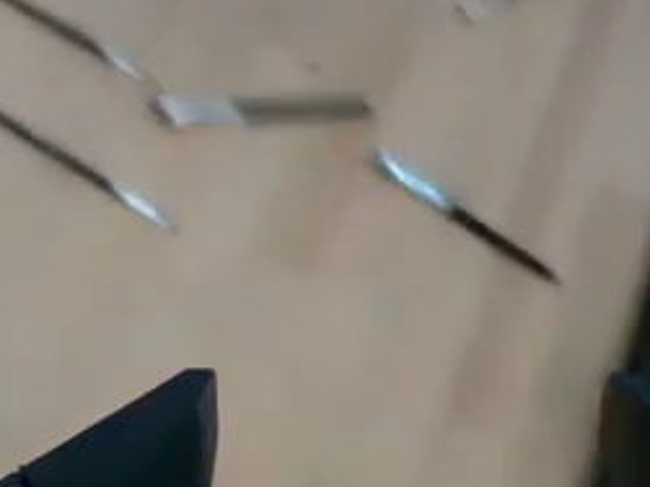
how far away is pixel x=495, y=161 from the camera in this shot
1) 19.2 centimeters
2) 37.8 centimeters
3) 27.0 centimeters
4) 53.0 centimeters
4
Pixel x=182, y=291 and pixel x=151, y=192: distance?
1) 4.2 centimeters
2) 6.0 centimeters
2
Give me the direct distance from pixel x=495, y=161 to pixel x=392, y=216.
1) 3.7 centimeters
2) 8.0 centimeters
2
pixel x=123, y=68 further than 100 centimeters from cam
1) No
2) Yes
1
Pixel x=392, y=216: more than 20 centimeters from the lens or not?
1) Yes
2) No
1
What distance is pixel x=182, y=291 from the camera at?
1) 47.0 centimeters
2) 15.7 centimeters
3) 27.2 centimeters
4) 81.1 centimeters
1
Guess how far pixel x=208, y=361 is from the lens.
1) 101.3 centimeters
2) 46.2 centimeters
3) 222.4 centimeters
2
